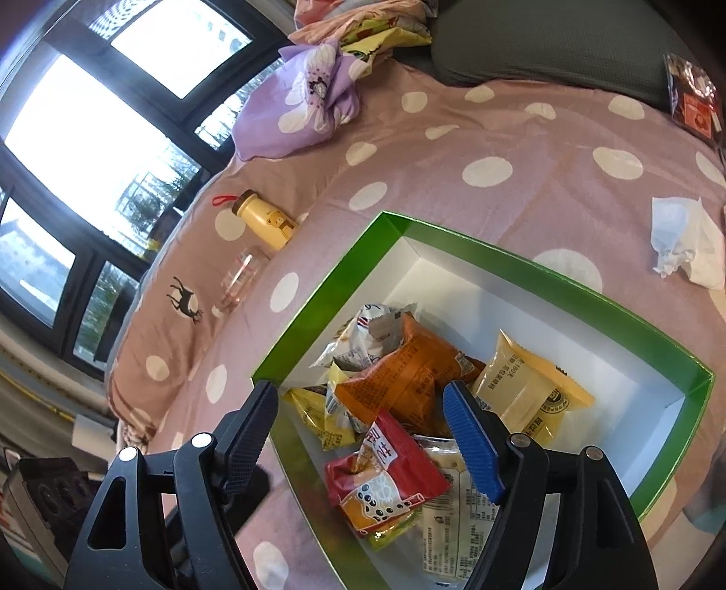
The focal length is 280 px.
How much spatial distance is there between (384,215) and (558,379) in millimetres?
192

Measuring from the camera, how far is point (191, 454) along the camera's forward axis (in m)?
0.061

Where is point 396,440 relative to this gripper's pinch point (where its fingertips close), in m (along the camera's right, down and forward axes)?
(0.019, 0.037, 0.018)

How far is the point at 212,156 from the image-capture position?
93.1cm

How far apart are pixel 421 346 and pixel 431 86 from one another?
64.2cm

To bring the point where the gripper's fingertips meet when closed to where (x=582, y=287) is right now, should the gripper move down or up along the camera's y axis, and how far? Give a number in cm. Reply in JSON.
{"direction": "up", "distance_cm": 4.8}

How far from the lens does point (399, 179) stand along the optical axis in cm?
39.4

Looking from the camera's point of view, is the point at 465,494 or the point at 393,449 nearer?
the point at 465,494

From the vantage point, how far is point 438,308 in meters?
0.243

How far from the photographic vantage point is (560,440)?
131 mm

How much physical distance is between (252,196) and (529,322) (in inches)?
20.28

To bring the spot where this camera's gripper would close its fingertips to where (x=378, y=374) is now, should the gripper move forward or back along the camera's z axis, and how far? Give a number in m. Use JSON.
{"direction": "forward", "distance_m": 0.042}

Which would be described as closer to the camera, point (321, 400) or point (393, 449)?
point (393, 449)

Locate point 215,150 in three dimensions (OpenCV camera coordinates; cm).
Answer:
(-62.8, -68.9, 94.2)

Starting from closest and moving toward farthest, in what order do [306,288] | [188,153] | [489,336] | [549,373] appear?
[549,373]
[489,336]
[306,288]
[188,153]

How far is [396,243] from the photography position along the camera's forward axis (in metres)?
0.262

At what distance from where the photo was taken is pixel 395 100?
0.507 m

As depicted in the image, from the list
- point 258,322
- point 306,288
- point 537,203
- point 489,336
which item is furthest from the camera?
point 258,322

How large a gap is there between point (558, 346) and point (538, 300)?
3.9 cm

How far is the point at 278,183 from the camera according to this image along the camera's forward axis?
20.12 inches

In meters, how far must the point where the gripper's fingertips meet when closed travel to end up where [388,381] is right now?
0.041

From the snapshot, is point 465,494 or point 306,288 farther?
point 306,288

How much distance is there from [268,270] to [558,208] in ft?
1.551

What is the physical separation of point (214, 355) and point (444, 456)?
0.487 m

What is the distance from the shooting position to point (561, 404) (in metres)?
0.122

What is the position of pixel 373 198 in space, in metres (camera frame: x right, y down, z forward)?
(0.017, -0.171, 0.405)

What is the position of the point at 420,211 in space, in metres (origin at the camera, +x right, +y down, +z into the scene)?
(0.073, -0.124, 0.329)
